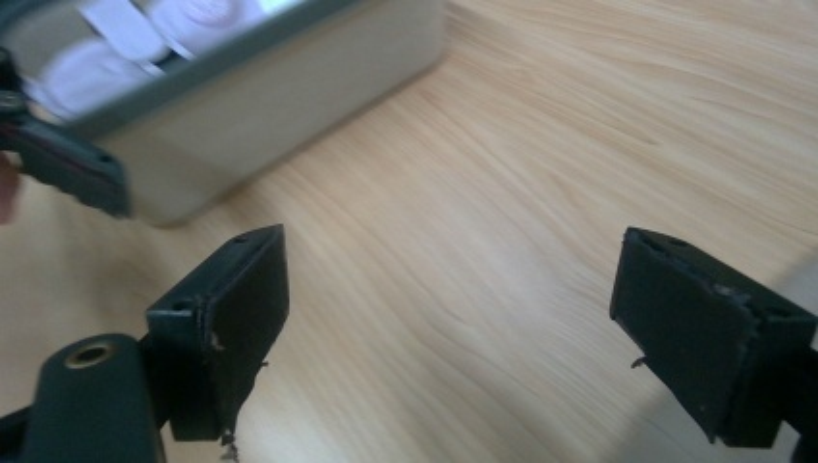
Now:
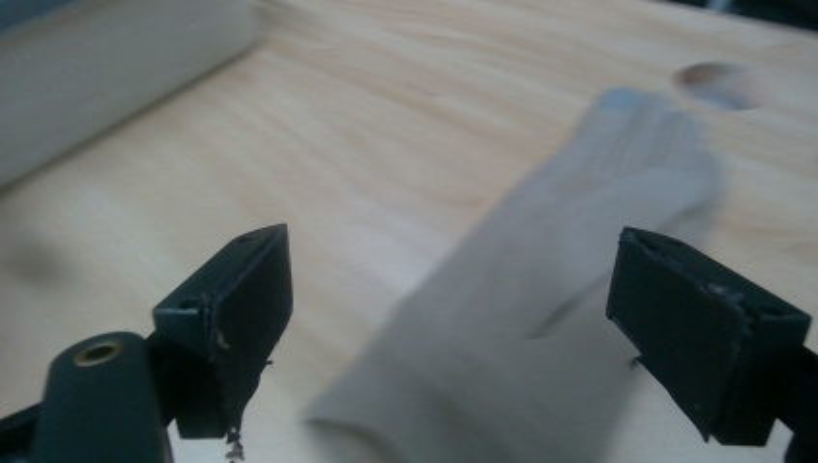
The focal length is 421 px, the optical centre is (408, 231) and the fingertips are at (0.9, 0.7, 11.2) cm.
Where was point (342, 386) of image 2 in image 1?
out of view
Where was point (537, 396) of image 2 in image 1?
out of view
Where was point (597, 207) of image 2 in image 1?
out of view
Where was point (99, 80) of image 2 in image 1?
[305, 98]
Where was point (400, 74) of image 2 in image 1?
[609, 111]
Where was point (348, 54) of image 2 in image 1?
[544, 80]
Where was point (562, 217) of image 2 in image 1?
out of view
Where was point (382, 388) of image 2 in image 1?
out of view
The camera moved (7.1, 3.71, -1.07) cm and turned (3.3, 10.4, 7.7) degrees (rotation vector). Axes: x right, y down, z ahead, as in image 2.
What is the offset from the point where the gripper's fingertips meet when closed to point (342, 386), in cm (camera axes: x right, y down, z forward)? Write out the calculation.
In image 1: out of view, so can't triangulate
Estimated depth ≈ 15.0 cm
Right of the camera = (x - centre x) × depth / focal length = (342 - 408) × 15.0 / 421 = -2.4 cm
Down from the camera = (y - centre y) × depth / focal length = (386 - 231) × 15.0 / 421 = 5.5 cm
Offset = (right, down, depth) - fingertips = (-2.4, 5.5, 15.0) - (0.9, 0.7, 11.2) = (-3.3, 4.8, 3.8) cm
Between the fingers? no
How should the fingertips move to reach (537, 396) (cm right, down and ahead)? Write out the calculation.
In image 1: out of view, so can't triangulate
Estimated depth ≈ 14.7 cm
Right of the camera = (x - centre x) × depth / focal length = (537 - 408) × 14.7 / 421 = 4.5 cm
Down from the camera = (y - centre y) × depth / focal length = (396 - 231) × 14.7 / 421 = 5.8 cm
Offset = (right, down, depth) - fingertips = (4.5, 5.8, 14.7) - (0.9, 0.7, 11.2) = (3.6, 5.1, 3.5) cm
Between the fingers? no
